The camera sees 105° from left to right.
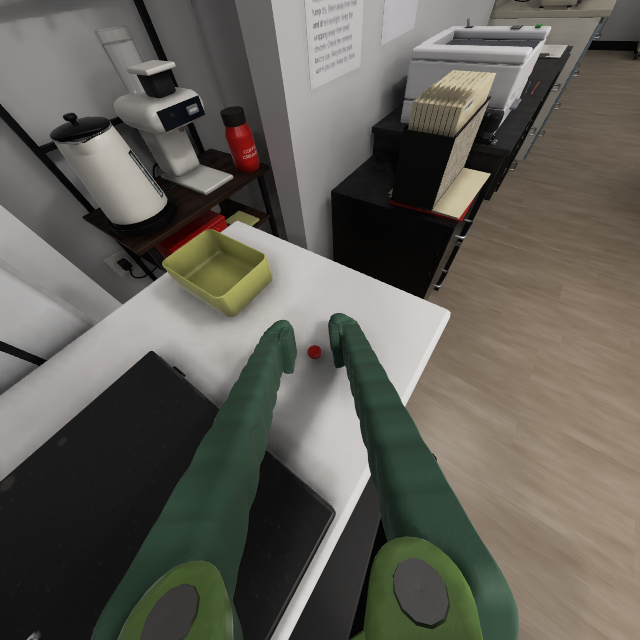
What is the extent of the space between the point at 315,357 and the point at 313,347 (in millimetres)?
11

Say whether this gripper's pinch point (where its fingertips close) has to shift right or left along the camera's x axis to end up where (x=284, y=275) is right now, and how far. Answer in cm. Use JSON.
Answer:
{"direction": "left", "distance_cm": 4.0}

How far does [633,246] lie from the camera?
1538mm

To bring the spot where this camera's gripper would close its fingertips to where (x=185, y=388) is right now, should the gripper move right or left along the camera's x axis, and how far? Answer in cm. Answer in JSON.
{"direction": "left", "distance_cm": 11.4}

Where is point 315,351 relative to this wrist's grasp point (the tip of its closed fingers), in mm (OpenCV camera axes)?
(3, 14, 17)

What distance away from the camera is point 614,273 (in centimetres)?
143.2

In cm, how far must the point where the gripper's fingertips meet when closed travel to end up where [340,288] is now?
9.6

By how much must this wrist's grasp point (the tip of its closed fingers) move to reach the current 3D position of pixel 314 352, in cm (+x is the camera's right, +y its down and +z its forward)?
(0.2, 1.5, 1.6)

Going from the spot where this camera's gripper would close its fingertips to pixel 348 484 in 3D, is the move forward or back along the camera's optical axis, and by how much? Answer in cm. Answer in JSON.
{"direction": "back", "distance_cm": 4.2}

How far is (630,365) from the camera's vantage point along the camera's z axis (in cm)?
113.3

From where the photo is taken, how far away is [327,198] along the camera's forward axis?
101.1cm

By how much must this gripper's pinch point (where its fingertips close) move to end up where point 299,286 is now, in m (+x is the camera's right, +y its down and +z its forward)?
(-0.019, -0.061, 0.077)

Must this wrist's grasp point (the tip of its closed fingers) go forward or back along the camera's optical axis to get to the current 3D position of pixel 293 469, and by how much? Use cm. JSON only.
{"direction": "back", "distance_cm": 3.4}

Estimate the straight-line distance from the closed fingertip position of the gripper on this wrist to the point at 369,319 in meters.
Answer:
0.08

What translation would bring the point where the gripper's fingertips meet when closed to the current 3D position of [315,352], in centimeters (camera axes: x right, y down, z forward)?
(0.3, 1.5, 1.6)

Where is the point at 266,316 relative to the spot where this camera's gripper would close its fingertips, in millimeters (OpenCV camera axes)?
(-56, -22, 55)

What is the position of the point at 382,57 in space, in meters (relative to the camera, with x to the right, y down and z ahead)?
(0.229, -0.964, 0.896)

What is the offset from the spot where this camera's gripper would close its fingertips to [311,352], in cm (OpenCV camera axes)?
(-0.1, 1.5, 1.6)

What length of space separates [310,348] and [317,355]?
0.035 feet

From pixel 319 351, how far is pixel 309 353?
0.034 feet
